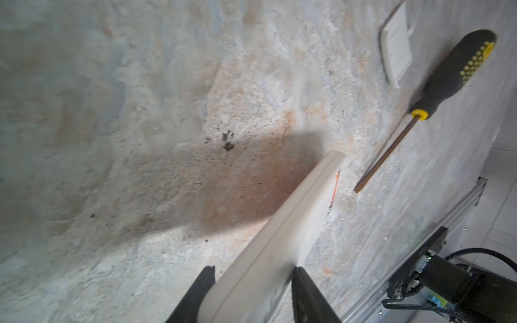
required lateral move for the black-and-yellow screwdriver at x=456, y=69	Right
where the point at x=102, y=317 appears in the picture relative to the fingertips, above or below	Below
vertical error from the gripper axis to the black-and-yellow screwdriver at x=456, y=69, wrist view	3.6 inches up
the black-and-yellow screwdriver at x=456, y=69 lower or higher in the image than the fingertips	Higher
